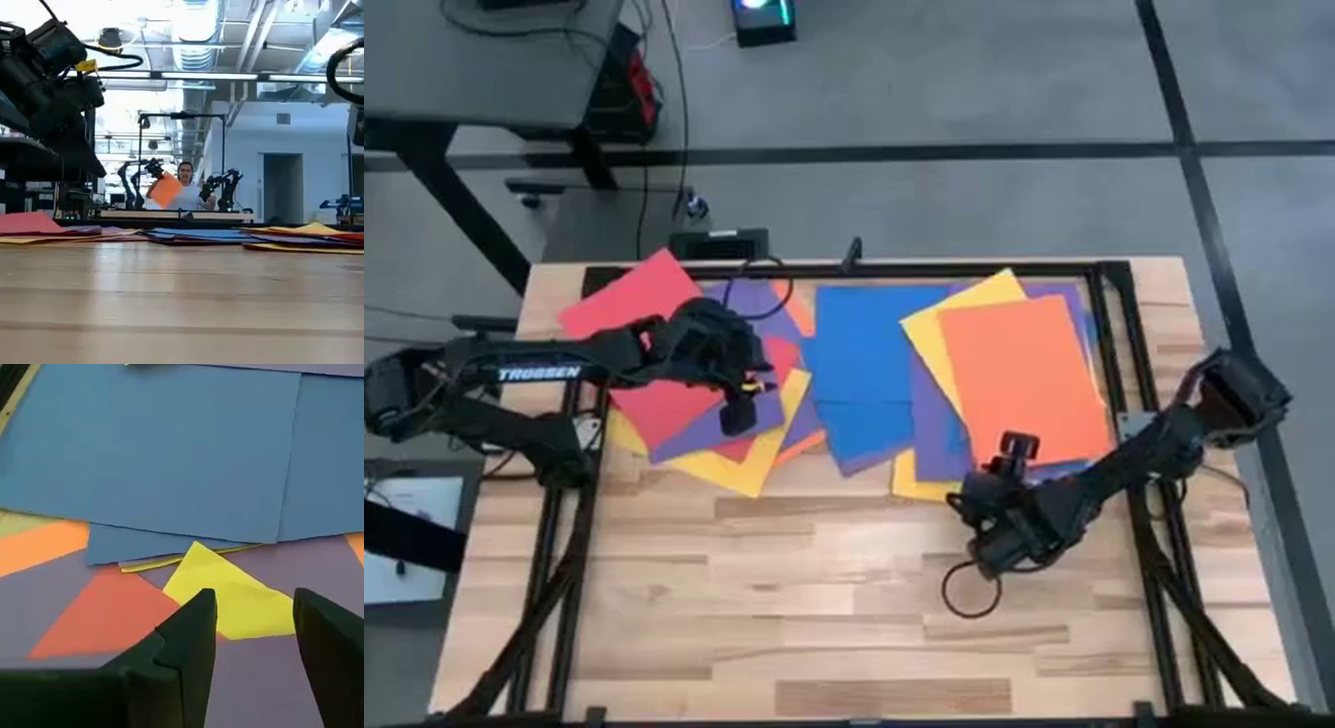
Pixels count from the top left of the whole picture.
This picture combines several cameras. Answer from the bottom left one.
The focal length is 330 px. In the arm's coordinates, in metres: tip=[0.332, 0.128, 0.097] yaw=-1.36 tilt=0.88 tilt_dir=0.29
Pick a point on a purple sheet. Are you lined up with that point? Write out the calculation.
Purple sheet: at (251, 677)
Going straight down, the gripper lands at: (261, 661)
Offset right in the picture ~ -0.007 m
Offset up in the picture ~ -0.009 m
Picture right, in the arm's axes = (cos(yaw), sin(yaw)) = (cos(-1.36), sin(-1.36)) = (0.209, -0.978)
Picture up, in the arm's axes = (-sin(yaw), cos(yaw)) = (0.978, 0.209)
Move = offset right * picture right + offset up * picture up = -0.007 * (0.209, -0.978) + (-0.009) * (0.978, 0.209) = (-0.010, 0.005) m
New position = tip + move = (0.332, 0.128) + (-0.010, 0.005) = (0.322, 0.133) m
Length of the move = sqrt((-0.010)**2 + 0.005**2) = 0.011 m
Lined up (within 0.02 m)? 0.011 < 0.02, so yes
